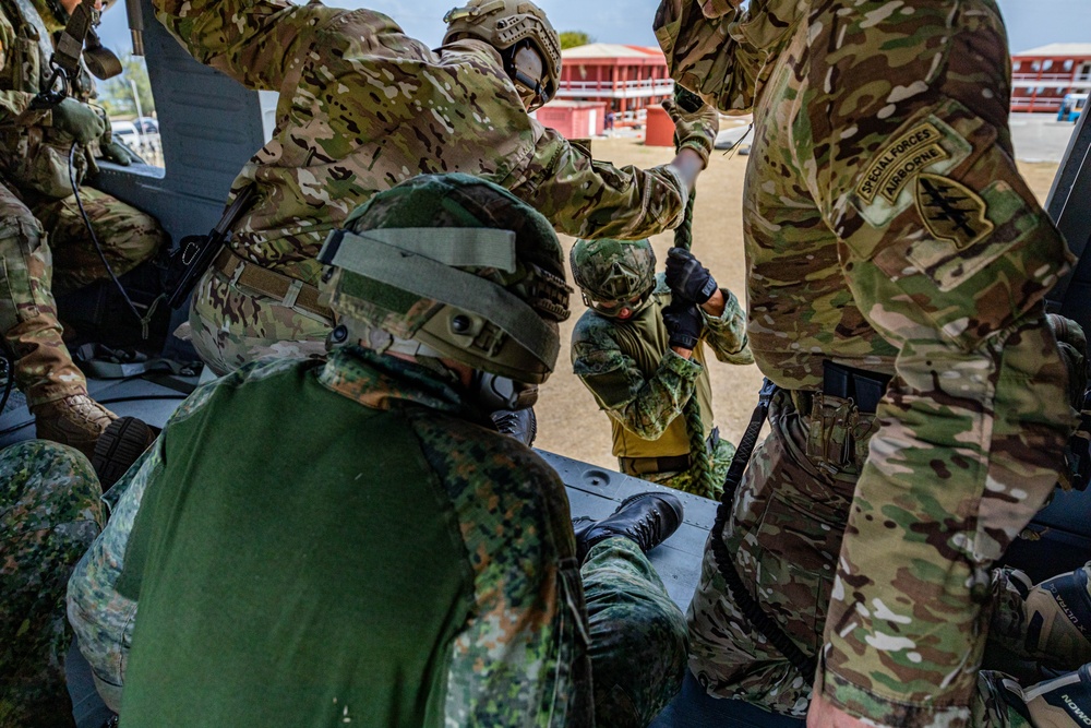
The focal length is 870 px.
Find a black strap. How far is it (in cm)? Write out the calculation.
Position in the image: (727, 556)
Opposite edges: (766, 379), (805, 676)
Apparent span = √((805 − 766)² + (676 − 379)²) = 300 px
Physical span ≈ 40.7 cm
Distance from the camera = focal length × physical span / apparent span = 870 × 40.7 / 300 = 118.0 cm
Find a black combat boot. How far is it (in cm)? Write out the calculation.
Position in the image: (632, 523)
Opposite edges: (576, 538), (681, 509)
Apparent span = √((681 − 576)² + (538 − 509)²) = 109 px
Physical span ≈ 19.6 cm
Distance from the camera = focal length × physical span / apparent span = 870 × 19.6 / 109 = 156.4 cm
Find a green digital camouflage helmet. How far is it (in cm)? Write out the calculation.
Position in the image: (454, 273)
Opposite edges: (334, 231), (567, 317)
Apparent span = √((567 − 334)² + (317 − 231)²) = 248 px
Physical span ≈ 26.3 cm
Distance from the camera = focal length × physical span / apparent span = 870 × 26.3 / 248 = 92.3 cm
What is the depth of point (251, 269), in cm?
147.2
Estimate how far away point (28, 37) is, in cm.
206.5
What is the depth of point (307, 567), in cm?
80.1
